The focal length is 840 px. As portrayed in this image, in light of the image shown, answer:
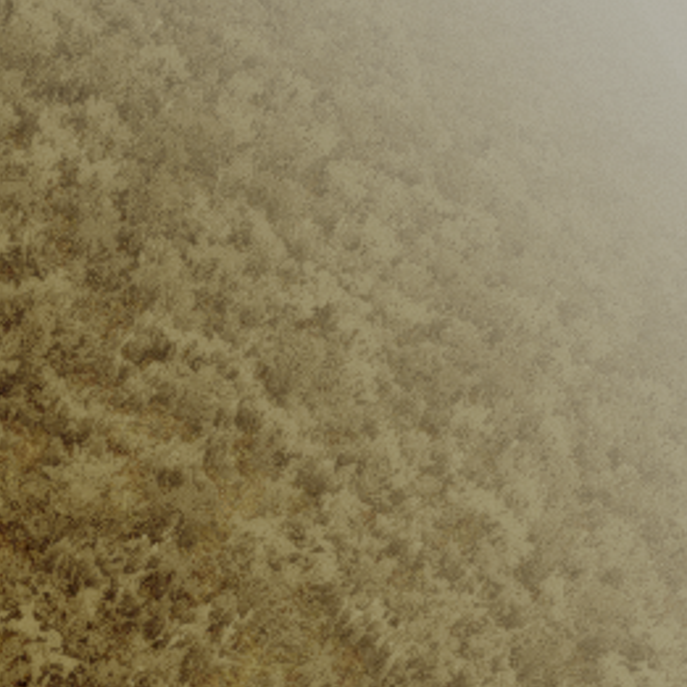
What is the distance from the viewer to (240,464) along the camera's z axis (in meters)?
6.48

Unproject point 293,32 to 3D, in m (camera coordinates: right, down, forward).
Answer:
(-0.67, -4.40, 12.48)

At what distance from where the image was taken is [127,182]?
7.40m

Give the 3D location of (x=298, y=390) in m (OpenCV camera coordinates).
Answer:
(-0.34, 0.41, 6.86)

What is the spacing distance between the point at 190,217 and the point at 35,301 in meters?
2.22

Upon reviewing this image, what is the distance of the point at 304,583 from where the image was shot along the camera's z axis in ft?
18.0

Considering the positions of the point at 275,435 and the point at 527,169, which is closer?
the point at 275,435

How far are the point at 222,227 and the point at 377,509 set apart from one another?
3.09m

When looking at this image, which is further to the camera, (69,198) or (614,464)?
(614,464)

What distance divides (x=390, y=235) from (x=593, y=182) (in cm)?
900

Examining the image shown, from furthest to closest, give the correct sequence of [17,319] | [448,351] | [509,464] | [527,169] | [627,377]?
[527,169] → [627,377] → [448,351] → [509,464] → [17,319]

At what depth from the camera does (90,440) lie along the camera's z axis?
5.63 metres

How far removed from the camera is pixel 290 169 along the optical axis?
9.77 meters

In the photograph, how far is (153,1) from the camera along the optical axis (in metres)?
10.3

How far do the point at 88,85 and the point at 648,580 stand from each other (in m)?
7.19

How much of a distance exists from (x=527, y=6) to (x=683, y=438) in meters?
19.0

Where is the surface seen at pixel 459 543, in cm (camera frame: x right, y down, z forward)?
(105, 180, 735)

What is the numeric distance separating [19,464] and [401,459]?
290 centimetres

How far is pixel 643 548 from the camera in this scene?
27.8 feet

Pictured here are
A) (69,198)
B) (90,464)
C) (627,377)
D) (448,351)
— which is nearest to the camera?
(90,464)

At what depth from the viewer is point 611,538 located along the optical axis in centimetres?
803

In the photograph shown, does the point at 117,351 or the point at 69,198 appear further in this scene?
the point at 69,198

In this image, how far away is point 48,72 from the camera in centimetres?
833
